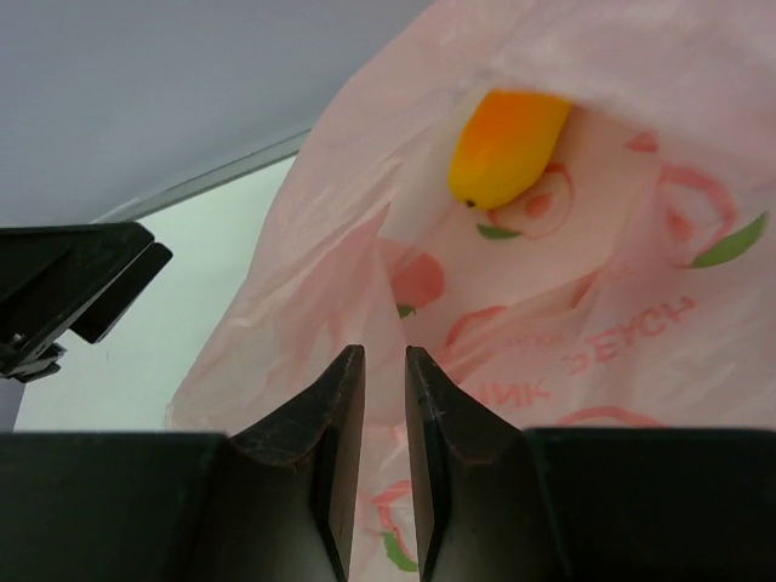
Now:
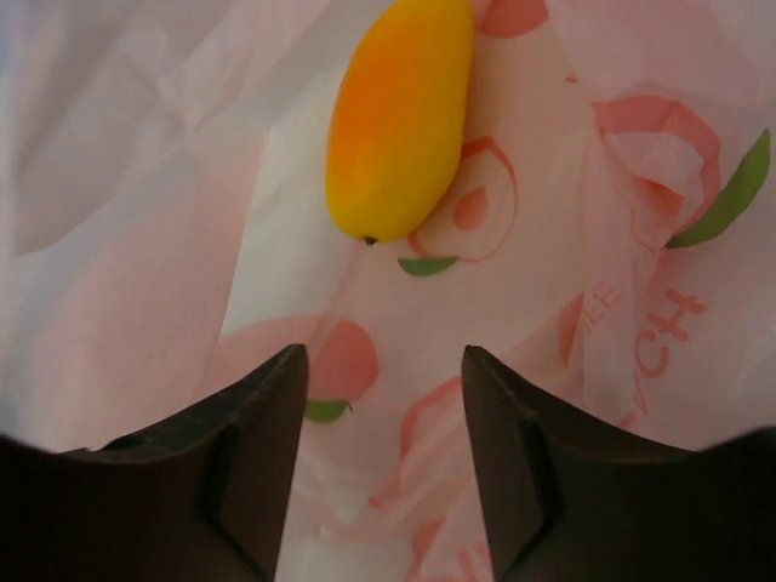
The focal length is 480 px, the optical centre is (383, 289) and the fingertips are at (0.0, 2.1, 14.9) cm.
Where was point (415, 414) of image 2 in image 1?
[462, 322]
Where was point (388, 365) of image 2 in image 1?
[451, 289]
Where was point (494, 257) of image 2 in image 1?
[545, 238]
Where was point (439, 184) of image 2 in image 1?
[525, 183]
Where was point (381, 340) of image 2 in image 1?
[450, 272]
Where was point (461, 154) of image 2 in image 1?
[545, 168]
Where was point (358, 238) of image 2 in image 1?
[461, 201]
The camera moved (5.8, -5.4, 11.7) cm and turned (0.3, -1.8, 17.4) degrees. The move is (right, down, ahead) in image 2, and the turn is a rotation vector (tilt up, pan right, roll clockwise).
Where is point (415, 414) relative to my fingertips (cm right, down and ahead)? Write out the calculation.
In image 1: (462, 322)
Lens distortion: small
Without the rotation = (462, 322) rotated by (-0.3, 1.8, -17.4) degrees = (484, 297)
Disparity in y = 297 - 414 = -117 px
Pixels from centre = 297 - 289 = 8 px
Depth = (focal length · move down - pixels from centre · move ahead) / disparity = (480 · (-5.4) - 8 · 11.7) / (-117) = (-2592 - 93.6) / (-117) = -2685.6 / (-117) = 23.0 cm
Right of the camera = (x - centre x) · depth / focal length = (415 - 383) · 23.0 / 480 = 1.5 cm
Down from the camera = (y - centre y) · depth / focal length = (414 - 289) · 23.0 / 480 = 6.0 cm
Offset = (right, down, depth) - fingertips = (1.5, 6.0, 23.0) - (0.0, 2.1, 14.9) = (1.5, 3.9, 8.1) cm
Between the fingers? no
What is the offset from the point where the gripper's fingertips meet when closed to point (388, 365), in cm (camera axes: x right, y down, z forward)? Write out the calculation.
In image 1: (451, 289)
Lens distortion: small
Without the rotation = (451, 289) rotated by (-0.3, 1.8, -17.4) degrees = (463, 269)
Disparity in y = 269 - 365 = -96 px
Pixels from centre = 269 - 289 = -20 px
Depth = (focal length · move down - pixels from centre · move ahead) / disparity = (480 · (-5.4) - (-20) · 11.7) / (-96) = (-2592 - (-234)) / (-96) = -2358 / (-96) = 24.6 cm
Right of the camera = (x - centre x) · depth / focal length = (388 - 383) · 24.6 / 480 = 0.3 cm
Down from the camera = (y - centre y) · depth / focal length = (365 - 289) · 24.6 / 480 = 3.9 cm
Offset = (right, down, depth) - fingertips = (0.3, 3.9, 24.6) - (0.0, 2.1, 14.9) = (0.3, 1.8, 9.7) cm
Between the fingers? no
